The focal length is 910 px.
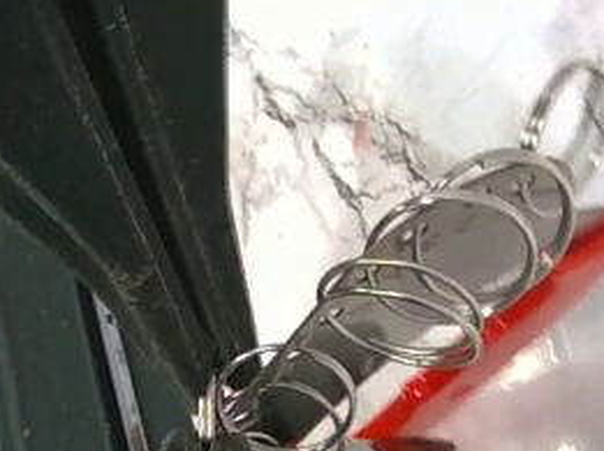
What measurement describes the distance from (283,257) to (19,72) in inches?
7.21

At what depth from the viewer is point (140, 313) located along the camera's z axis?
0.428 ft

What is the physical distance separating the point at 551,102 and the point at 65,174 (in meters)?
0.155

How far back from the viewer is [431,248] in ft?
0.445

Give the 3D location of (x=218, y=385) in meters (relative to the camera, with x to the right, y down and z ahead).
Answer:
(-0.013, 0.025, 0.143)

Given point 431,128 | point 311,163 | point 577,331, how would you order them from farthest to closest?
point 311,163
point 431,128
point 577,331

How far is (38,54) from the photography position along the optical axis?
0.340ft

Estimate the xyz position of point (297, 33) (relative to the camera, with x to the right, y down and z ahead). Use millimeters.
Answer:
(-2, -63, 313)

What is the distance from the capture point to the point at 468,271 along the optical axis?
13.6 centimetres

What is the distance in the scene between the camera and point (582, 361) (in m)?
0.214

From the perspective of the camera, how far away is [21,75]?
10.4 cm

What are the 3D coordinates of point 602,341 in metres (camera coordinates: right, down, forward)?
(0.069, 0.027, 0.213)

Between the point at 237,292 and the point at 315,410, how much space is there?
0.079 feet

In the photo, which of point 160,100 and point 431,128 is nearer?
point 160,100

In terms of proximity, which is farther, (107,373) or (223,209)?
(107,373)

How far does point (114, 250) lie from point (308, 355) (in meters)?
0.036

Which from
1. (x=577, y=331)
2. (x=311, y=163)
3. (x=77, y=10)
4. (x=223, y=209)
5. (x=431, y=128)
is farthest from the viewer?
(x=311, y=163)

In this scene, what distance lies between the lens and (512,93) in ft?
0.826

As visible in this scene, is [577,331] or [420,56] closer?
[577,331]

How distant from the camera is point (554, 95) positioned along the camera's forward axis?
0.237m

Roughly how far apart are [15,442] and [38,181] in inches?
9.89

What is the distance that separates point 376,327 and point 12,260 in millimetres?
272

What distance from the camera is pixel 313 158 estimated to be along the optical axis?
28.9cm
